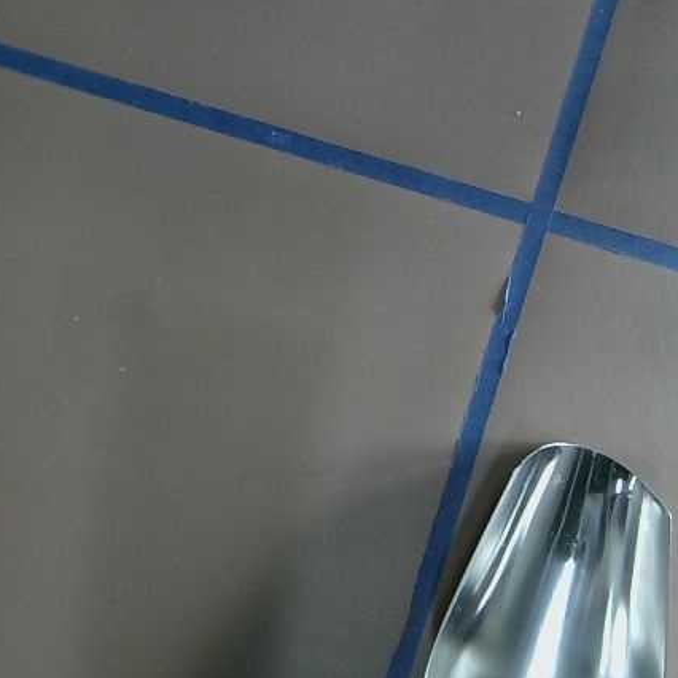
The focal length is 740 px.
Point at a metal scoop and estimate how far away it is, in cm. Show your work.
Pixel: (557, 573)
Edge pixels: (468, 563), (669, 563)
Size in pixels = 669 - 468 = 201 px
True size ≈ 8.7 cm
Depth = focal length · true size / size in pixels = 740 · 8.7 / 201 = 32.0 cm
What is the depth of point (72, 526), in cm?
33.1
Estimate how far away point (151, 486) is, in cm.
33.1
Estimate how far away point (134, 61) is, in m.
0.324
